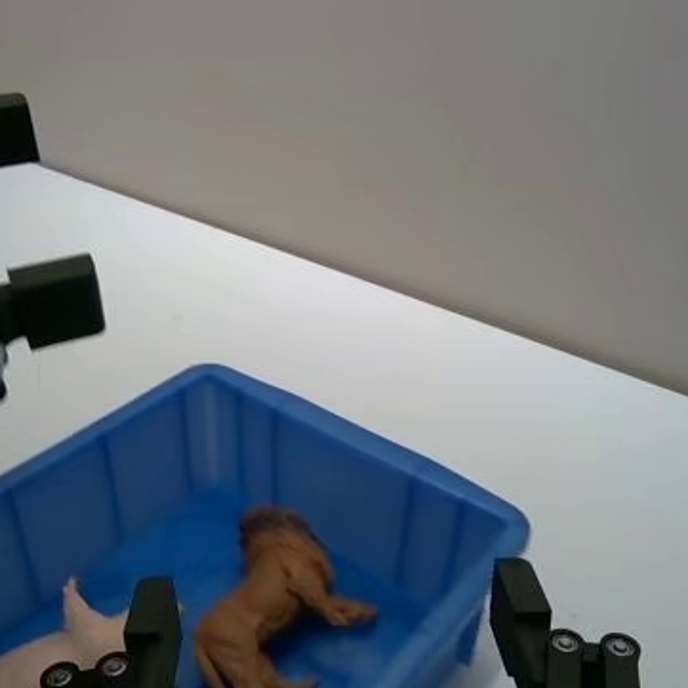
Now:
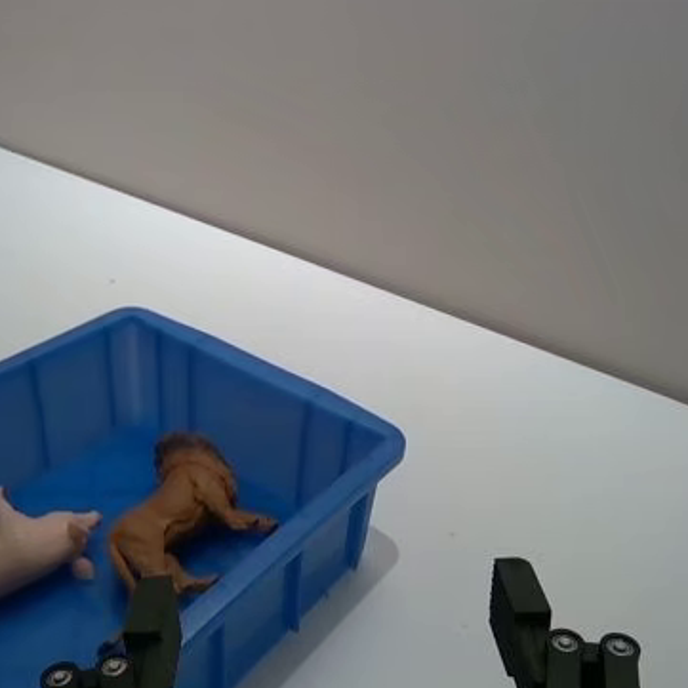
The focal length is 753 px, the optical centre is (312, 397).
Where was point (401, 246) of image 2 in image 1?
[488, 272]
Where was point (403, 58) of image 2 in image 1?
[491, 68]
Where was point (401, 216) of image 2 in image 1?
[489, 239]
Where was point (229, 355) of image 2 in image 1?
[320, 420]
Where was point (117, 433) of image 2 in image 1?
[194, 499]
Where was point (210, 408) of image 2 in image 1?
[298, 476]
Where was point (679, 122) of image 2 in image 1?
out of view
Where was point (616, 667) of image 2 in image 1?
on the gripper
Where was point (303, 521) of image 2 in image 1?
[425, 638]
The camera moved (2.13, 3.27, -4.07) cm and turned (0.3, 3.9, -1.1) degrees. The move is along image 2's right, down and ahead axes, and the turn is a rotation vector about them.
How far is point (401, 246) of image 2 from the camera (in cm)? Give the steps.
Same point in image 1: (488, 272)
Lens distortion: small
Corrected for the turn = (488, 272) rotated by (-0.3, -3.9, 1.1) degrees = (437, 281)
Parallax in x = 437 − 401 = 36 px
Pixels from centre = 437 − 312 = 125 px
Depth = (focal length × move right − pixels from centre × move ahead) / parallax = (753 × 2.13 − 125 × (-4.07)) / 36 = (1603.89 − (-508.75)) / 36 = 2112.64 / 36 = 58.7 cm
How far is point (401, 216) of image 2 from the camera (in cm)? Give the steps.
Same point in image 1: (489, 239)
Lens distortion: small
Corrected for the turn = (489, 239) rotated by (-0.3, -3.9, 1.1) degrees = (438, 248)
Parallax in x = 438 − 401 = 37 px
Pixels from centre = 438 − 312 = 126 px
Depth = (focal length × move right − pixels from centre × move ahead) / parallax = (753 × 2.13 − 126 × (-4.07)) / 37 = (1603.89 − (-512.82)) / 37 = 2116.71 / 37 = 57.2 cm
